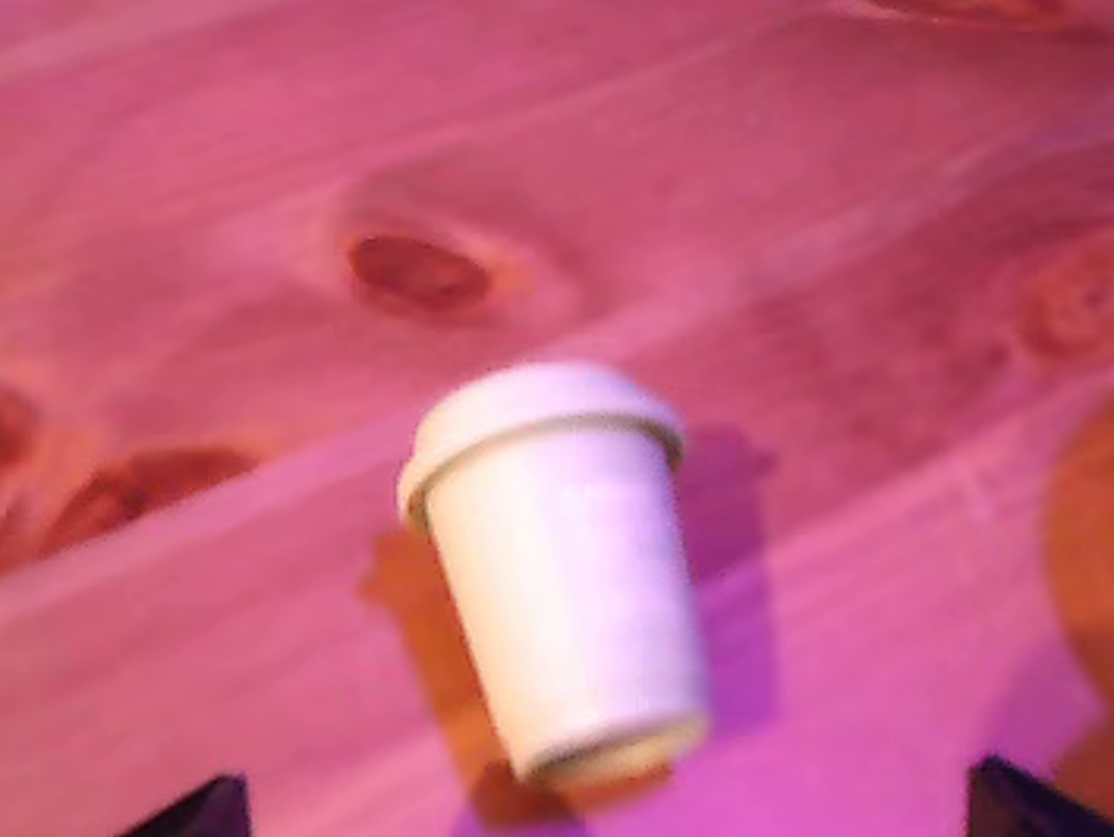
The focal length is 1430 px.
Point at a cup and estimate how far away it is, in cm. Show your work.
Location: (539, 476)
Edge pixels: (532, 367), (572, 781)
Span in the image = √((572 - 532)² + (781 - 367)²) = 416 px
Real span ≈ 4.8 cm
Depth = focal length · real span / span in the image = 1430 · 4.8 / 416 = 16.5 cm
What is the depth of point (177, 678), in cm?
17.4
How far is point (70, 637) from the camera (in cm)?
17.6
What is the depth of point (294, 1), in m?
0.25
